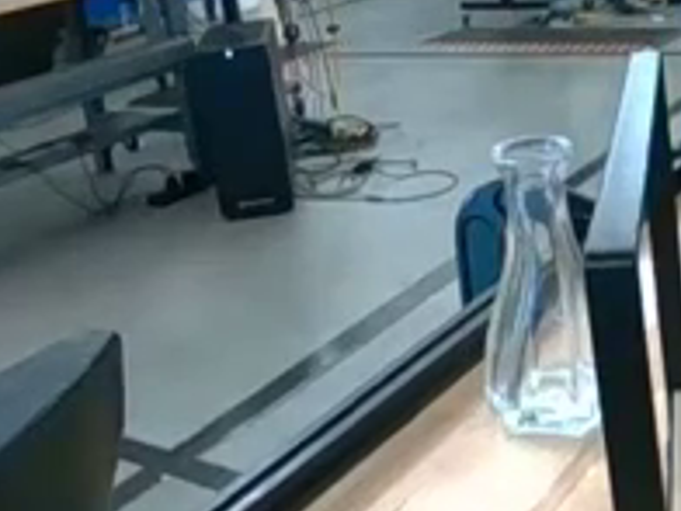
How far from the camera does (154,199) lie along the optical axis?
4.149 m

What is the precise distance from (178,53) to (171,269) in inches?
30.86

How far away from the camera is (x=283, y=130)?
3792mm

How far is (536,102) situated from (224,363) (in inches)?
82.88

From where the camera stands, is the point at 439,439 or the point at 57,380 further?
the point at 439,439

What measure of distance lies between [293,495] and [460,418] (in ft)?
0.315

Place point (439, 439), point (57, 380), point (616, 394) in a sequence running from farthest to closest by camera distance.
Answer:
point (439, 439) > point (616, 394) > point (57, 380)

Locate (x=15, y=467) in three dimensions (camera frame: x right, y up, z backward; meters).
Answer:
(-0.023, -0.015, -0.082)

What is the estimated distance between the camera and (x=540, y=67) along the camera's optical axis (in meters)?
4.893

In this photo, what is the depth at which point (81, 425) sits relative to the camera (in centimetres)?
9.4

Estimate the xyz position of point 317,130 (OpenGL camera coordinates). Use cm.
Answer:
(-8.5, 48.9, -435.1)

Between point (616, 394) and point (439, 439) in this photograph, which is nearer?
point (616, 394)

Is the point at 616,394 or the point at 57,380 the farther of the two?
the point at 616,394

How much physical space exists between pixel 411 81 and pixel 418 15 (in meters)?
0.434

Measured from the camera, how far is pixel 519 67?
4.929 meters

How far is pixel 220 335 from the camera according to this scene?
294.1 cm

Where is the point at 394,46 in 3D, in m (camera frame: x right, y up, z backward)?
(0.254, 0.980, -5.227)

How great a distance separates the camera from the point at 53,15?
3.777 meters

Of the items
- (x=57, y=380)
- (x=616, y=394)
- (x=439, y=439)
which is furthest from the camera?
(x=439, y=439)

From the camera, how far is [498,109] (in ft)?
14.315

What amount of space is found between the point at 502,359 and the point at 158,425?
6.643ft

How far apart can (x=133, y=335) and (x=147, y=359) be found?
18.2 cm

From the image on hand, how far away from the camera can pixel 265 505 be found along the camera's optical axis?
18.80 inches
